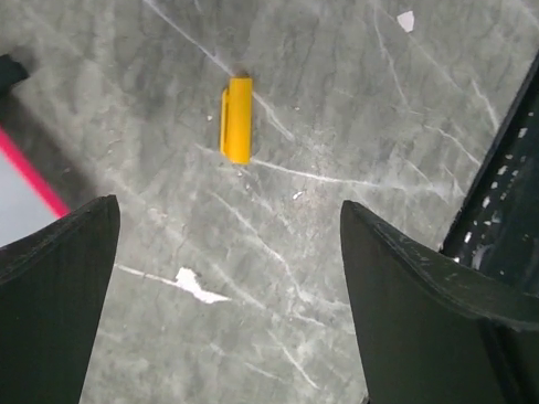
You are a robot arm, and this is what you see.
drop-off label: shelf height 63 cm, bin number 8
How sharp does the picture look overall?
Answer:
Somewhat soft and slightly blurry.
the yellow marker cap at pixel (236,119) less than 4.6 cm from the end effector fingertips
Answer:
No.
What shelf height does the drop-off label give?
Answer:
63 cm
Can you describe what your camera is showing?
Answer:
A small yellow-orange cap-like object lies on a grey, marble-patterned surface, with two dark gripper fingers at the bottom, a pink-edged white item on the left and a glossy black item on the right.
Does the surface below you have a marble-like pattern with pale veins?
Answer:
Yes, it does.
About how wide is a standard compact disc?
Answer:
A standard compact disc is about 12 centimetres across.
